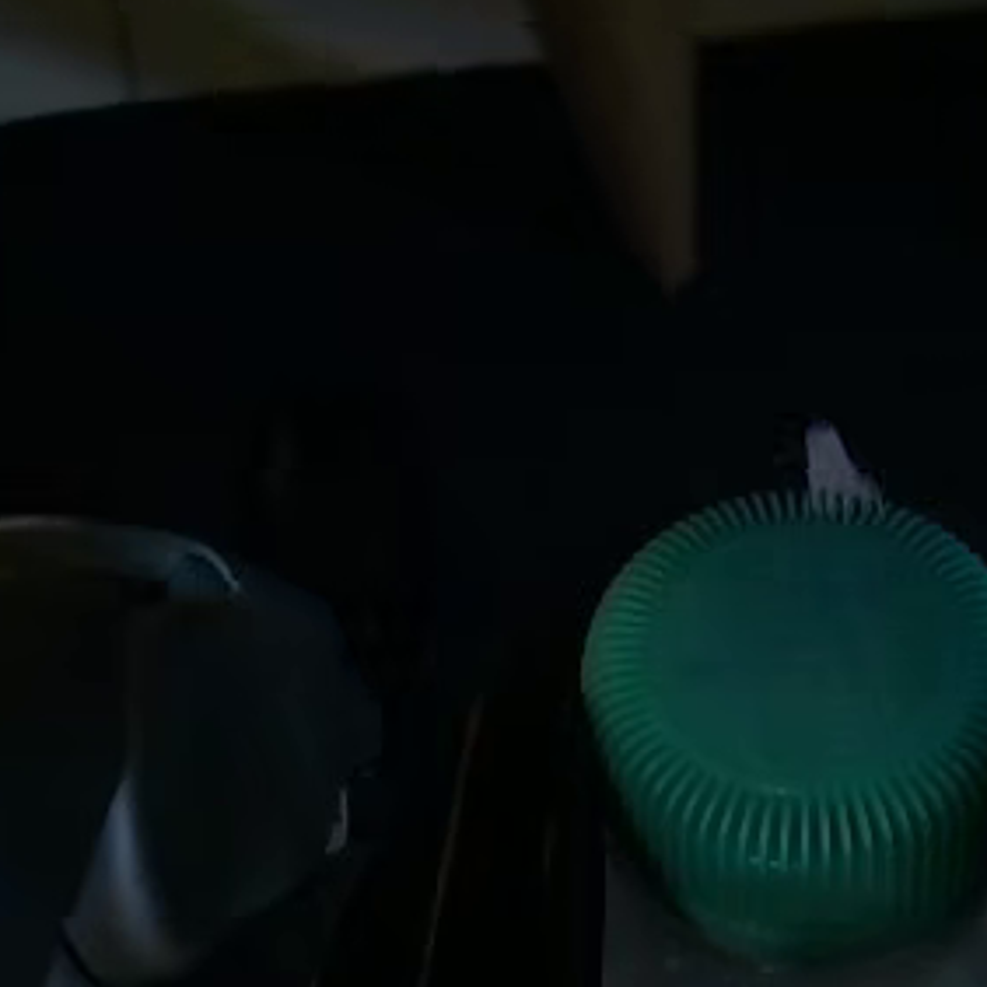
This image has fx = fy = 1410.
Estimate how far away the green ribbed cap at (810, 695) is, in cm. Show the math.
Actual span ~ 3.0 cm
Edges: (810, 498), (810, 957)
Apparent span = 957 - 498 = 459 px
Distance from the camera = focal length * actual span / apparent span = 1410 * 3.0 / 459 = 9.2 cm
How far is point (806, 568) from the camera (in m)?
0.09
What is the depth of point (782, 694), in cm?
8.3
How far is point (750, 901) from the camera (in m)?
0.08
